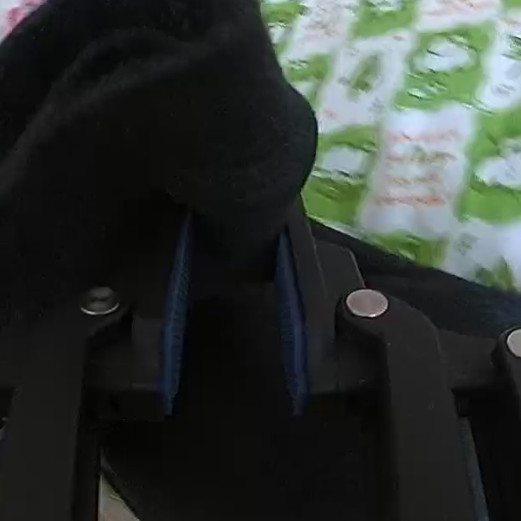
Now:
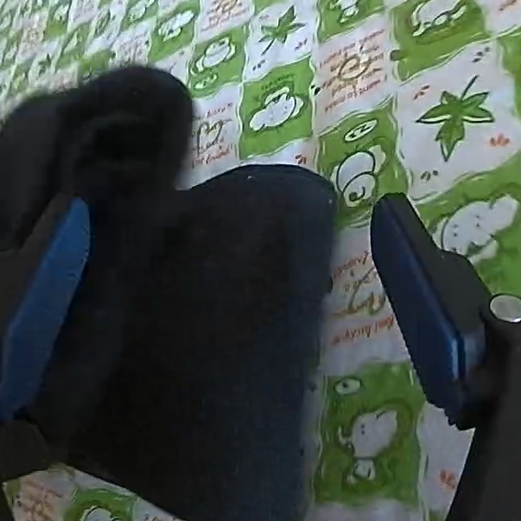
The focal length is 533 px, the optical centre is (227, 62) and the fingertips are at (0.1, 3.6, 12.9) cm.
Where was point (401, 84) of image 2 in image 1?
out of view
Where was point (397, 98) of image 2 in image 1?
out of view
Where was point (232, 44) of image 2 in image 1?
[469, 48]
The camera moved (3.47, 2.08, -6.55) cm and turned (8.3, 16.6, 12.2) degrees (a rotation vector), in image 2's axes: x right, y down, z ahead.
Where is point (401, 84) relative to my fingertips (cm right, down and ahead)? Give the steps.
In image 1: out of view, so can't triangulate
Estimated depth ≈ 19.5 cm
Right of the camera ≈ 6.6 cm
Down from the camera ≈ 0.8 cm
From the fingertips = (right, down, depth) - fingertips = (6.6, 0.8, 19.5) - (0.1, 3.6, 12.9) = (6.5, -2.8, 6.6) cm
Between the fingers? no
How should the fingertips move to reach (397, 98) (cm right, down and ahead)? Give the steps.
In image 1: out of view, so can't triangulate
Estimated depth ≈ 19.2 cm
Right of the camera ≈ 6.3 cm
Down from the camera ≈ 1.4 cm
From the fingertips = (right, down, depth) - fingertips = (6.3, 1.4, 19.2) - (0.1, 3.6, 12.9) = (6.2, -2.2, 6.3) cm
Between the fingers? no
